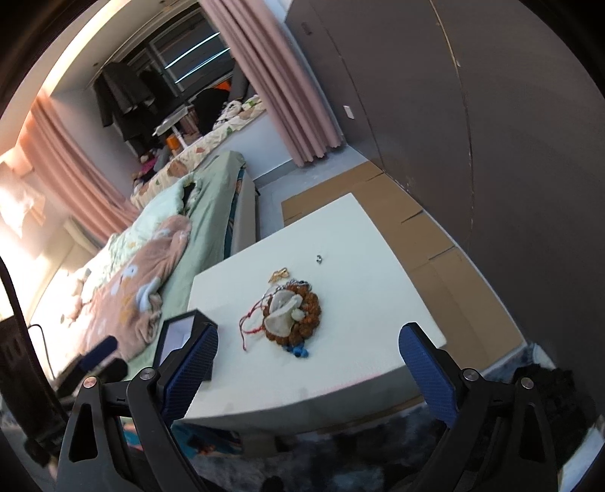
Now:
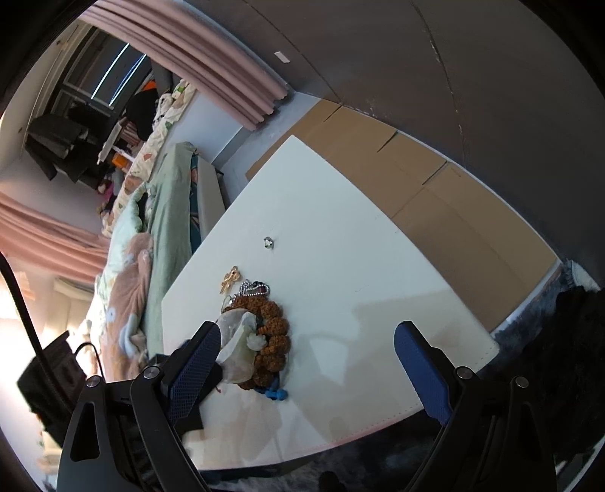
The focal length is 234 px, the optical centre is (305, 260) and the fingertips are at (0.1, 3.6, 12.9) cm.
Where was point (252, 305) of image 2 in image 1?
[301, 292]
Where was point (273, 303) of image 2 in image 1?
[315, 295]
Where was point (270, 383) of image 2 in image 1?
[299, 343]
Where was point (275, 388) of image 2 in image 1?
[301, 347]
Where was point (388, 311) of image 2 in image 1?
[393, 325]
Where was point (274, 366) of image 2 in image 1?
[306, 332]
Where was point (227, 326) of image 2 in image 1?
[277, 300]
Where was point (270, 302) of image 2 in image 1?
[313, 294]
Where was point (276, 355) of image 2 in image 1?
[310, 325]
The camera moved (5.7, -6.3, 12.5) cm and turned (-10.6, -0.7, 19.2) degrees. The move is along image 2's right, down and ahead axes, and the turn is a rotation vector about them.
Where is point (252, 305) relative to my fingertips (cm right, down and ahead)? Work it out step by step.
Same point in image 1: (301, 292)
Lens distortion: small
With the camera's turn undone = (301, 292) rotated by (10.6, 0.7, -19.2) degrees = (307, 248)
Disparity in y = 248 - 305 = -57 px
Pixels from centre = 248 - 260 = -12 px
Depth = (focal length · move down - pixels from centre · move ahead) / disparity = (234 · (-6.3) - (-12) · 12.5) / (-57) = (-1474.2 - (-150)) / (-57) = -1324.2 / (-57) = 23.2 cm
Right of the camera ≈ -5.4 cm
Down from the camera ≈ 4.6 cm
Offset = (right, down, depth) - fingertips = (-5.4, 4.6, 23.2) - (0.1, 3.6, 12.9) = (-5.5, 1.0, 10.3) cm
Would the fingertips close on that exact spot? no
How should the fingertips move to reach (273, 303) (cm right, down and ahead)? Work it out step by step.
Same point in image 1: (315, 295)
Lens distortion: small
With the camera's turn undone = (315, 295) rotated by (10.6, 0.7, -19.2) degrees = (321, 247)
Disparity in y = 247 - 303 = -56 px
Pixels from centre = 247 - 260 = -13 px
Depth = (focal length · move down - pixels from centre · move ahead) / disparity = (234 · (-6.3) - (-13) · 12.5) / (-56) = (-1474.2 - (-162.5)) / (-56) = -1311.7 / (-56) = 23.4 cm
Right of the camera = (x - centre x) · depth / focal length = (273 - 305) · 23.4 / 234 = -3.2 cm
Down from the camera = (y - centre y) · depth / focal length = (303 - 260) · 23.4 / 234 = 4.3 cm
Offset = (right, down, depth) - fingertips = (-3.2, 4.3, 23.4) - (0.1, 3.6, 12.9) = (-3.3, 0.7, 10.5) cm
Would the fingertips close on that exact spot? no
